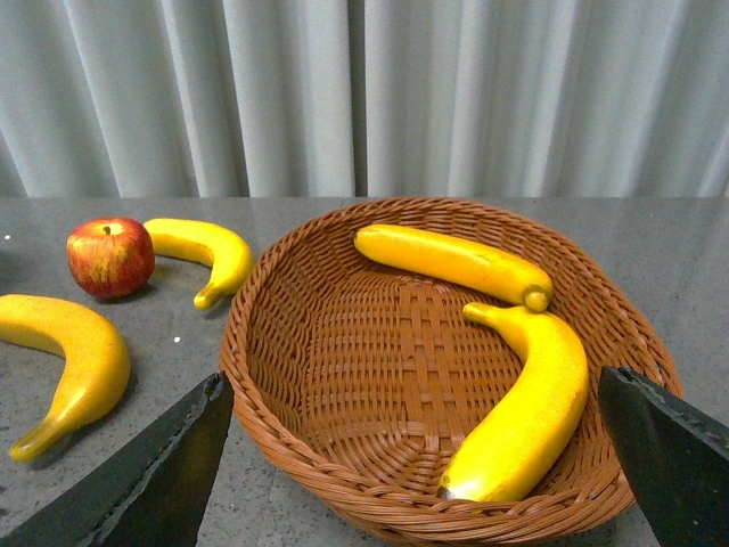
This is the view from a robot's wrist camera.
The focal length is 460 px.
Q: Before I go further, how long is the straight banana at (455,261)?
A: 319 millimeters
B: 174 millimeters
A: B: 174 millimeters
Q: Could you estimate how far the straight banana at (455,261) is from the camera?
A: 207 millimeters
B: 112 millimeters
C: 384 millimeters
D: 60 millimeters
A: C: 384 millimeters
Q: In the real world, how wide is the straight banana at (455,261)?
A: 26 millimeters
B: 61 millimeters
C: 40 millimeters
D: 93 millimeters
A: C: 40 millimeters
Q: What's the depth of the curved banana at (529,405) in this frame?
A: 241 millimeters
B: 407 millimeters
A: A: 241 millimeters
